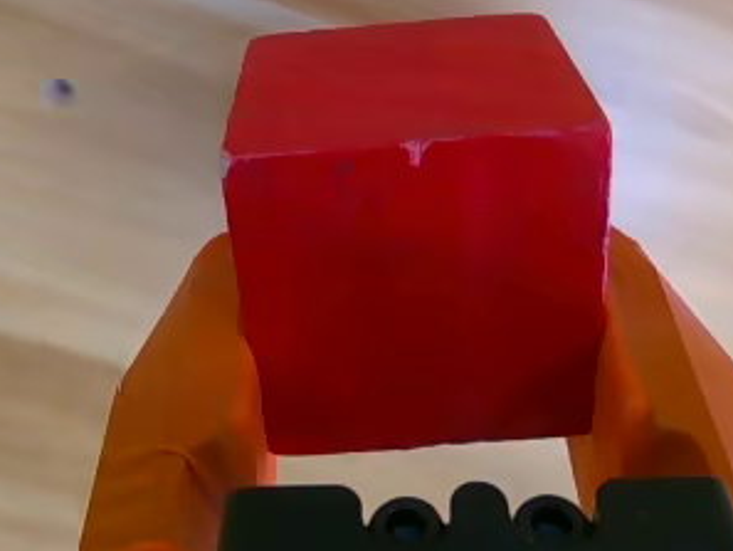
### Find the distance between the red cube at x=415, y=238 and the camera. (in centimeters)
11.0 cm

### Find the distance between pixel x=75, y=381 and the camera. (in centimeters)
19.7 cm

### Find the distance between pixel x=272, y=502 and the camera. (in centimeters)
8.4 cm

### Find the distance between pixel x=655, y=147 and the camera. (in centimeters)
17.6 cm

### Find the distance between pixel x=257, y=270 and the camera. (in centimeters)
11.1 cm

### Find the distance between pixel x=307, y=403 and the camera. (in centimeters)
12.1 cm

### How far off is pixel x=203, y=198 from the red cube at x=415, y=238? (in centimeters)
7.9 cm

